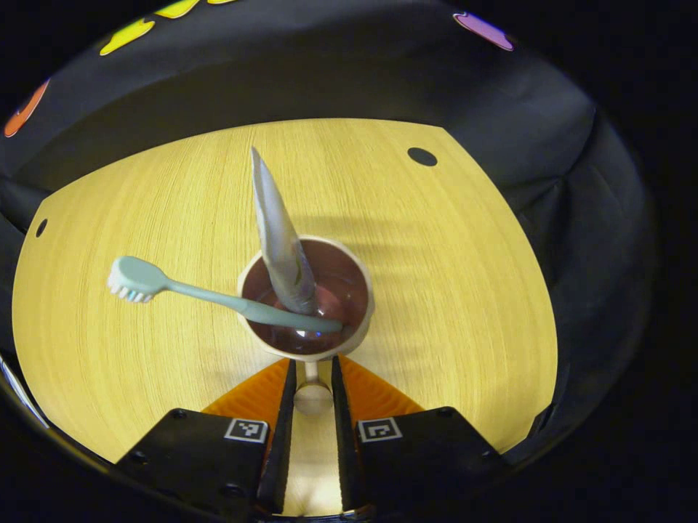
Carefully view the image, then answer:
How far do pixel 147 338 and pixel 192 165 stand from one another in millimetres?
285

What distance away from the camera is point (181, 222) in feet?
0.742

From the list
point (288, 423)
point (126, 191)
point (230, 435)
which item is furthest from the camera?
point (126, 191)

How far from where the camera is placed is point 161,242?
21.2 cm

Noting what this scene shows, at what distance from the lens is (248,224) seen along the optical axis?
237 millimetres

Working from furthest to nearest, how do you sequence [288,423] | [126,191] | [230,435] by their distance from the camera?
[126,191]
[288,423]
[230,435]

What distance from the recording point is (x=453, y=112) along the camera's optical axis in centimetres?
30.5

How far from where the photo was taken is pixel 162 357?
16.2 centimetres

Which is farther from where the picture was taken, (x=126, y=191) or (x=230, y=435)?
(x=126, y=191)

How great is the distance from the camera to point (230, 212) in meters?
0.240

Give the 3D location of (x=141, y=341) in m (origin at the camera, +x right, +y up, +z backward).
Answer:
(-0.223, -0.100, -0.163)

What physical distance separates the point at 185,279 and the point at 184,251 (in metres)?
0.038

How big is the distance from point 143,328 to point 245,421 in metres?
0.219

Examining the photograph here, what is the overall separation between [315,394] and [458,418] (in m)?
0.084

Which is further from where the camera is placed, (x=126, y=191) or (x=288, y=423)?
(x=126, y=191)

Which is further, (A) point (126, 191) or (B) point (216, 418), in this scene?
(A) point (126, 191)

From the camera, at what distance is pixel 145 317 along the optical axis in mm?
173

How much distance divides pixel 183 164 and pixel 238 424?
1.263 ft

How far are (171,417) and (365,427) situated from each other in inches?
2.74

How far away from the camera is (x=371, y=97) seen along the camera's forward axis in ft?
0.995

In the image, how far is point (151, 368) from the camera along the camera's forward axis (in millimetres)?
153

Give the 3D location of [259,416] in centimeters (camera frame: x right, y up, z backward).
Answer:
(-3.2, -6.9, -6.6)

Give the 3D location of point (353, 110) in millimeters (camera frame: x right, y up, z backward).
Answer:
(20, 301, -328)
